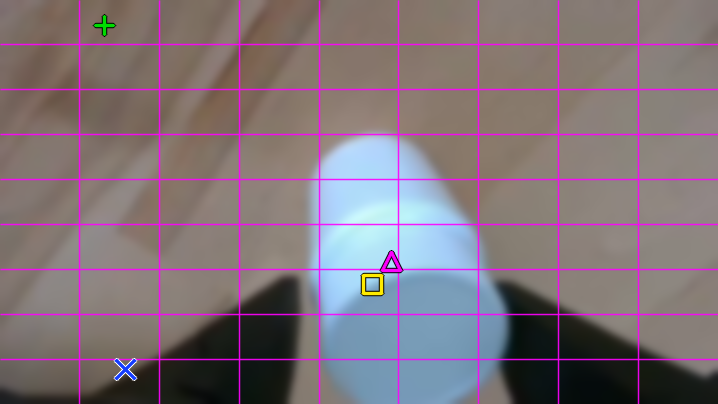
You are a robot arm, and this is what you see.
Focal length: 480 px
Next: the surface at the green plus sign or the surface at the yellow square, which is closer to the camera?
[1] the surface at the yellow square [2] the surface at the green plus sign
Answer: [1]
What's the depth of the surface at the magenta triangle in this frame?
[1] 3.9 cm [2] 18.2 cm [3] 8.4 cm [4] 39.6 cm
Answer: [3]
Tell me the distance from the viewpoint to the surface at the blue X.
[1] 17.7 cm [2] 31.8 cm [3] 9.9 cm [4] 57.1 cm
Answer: [1]
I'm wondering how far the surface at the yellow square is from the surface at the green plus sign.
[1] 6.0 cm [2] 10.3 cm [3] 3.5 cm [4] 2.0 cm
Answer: [2]
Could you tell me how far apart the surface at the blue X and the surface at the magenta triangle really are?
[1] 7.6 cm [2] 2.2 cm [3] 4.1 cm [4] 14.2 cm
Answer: [4]
